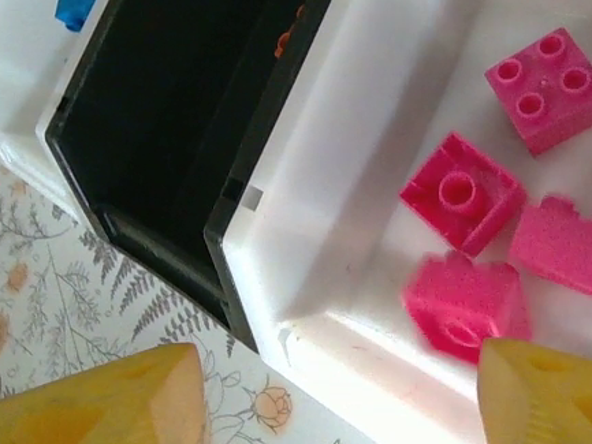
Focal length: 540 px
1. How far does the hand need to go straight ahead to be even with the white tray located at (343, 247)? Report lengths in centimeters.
The white tray located at (343, 247) is 9.6 cm ahead.
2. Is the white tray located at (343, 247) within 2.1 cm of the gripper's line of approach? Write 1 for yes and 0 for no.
0
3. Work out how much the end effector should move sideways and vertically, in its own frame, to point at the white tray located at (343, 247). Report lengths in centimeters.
To center the white tray located at (343, 247) on the tool axis, the gripper moves 0.3 cm to the right and 4.0 cm down.
